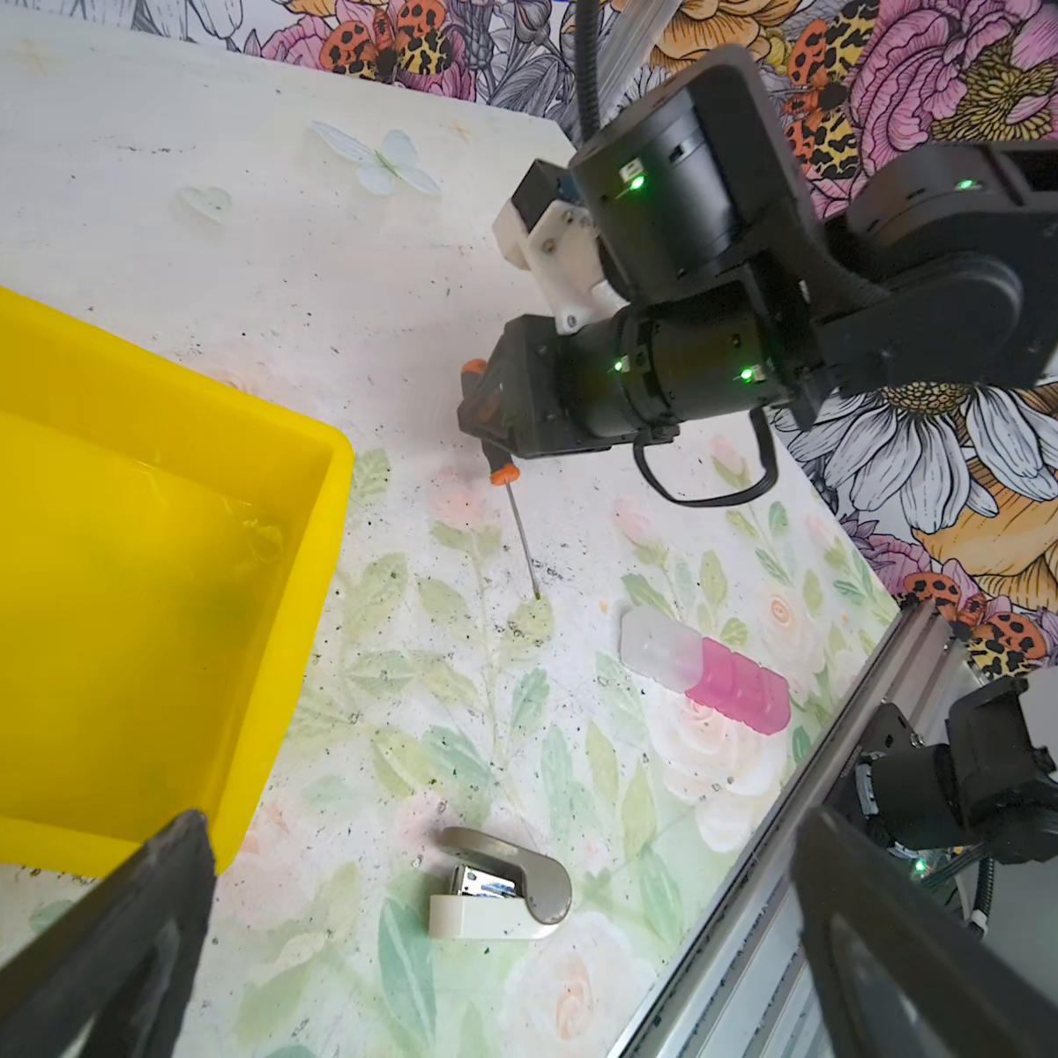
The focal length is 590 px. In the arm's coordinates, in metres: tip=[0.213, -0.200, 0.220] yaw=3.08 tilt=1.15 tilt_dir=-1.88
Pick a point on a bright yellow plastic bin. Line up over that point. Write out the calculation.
Bright yellow plastic bin: pixel (13, 538)
Going straight down, the gripper lands at: (263, 927)
Error right in the image ≈ -0.135 m
Error up in the image ≈ 0.133 m
Image right, in the arm's axes = (cos(yaw), sin(yaw)) = (cos(3.08), sin(3.08)) = (-0.998, 0.062)
Image up, in the arm's axes = (-sin(yaw), cos(yaw)) = (-0.062, -0.998)
Move = error right × image right + error up × image up = -0.135 × (-0.998, 0.062) + 0.133 × (-0.062, -0.998) = (0.126, -0.141) m
Target = tip + move = (0.213, -0.200) + (0.126, -0.141) = (0.339, -0.341) m
Distance to move = √(0.126² + (-0.141)²) = 0.189 m
Lined up before moving (within 0.02 m)? 0.189 ≥ 0.02, so no
